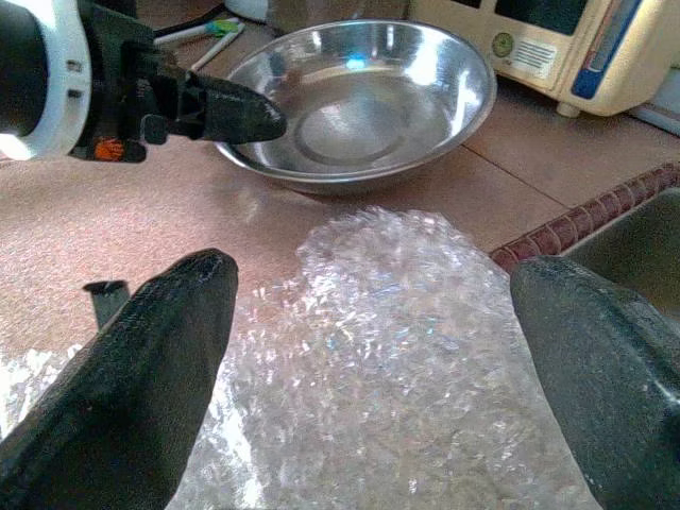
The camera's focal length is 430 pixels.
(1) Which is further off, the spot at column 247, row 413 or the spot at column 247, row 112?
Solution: the spot at column 247, row 112
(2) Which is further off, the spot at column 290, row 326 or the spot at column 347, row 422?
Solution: the spot at column 290, row 326
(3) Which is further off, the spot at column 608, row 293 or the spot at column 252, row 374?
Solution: the spot at column 252, row 374
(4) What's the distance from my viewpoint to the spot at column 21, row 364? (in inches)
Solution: about 5.7 inches
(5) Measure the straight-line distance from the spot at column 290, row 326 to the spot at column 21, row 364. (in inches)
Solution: about 3.7 inches
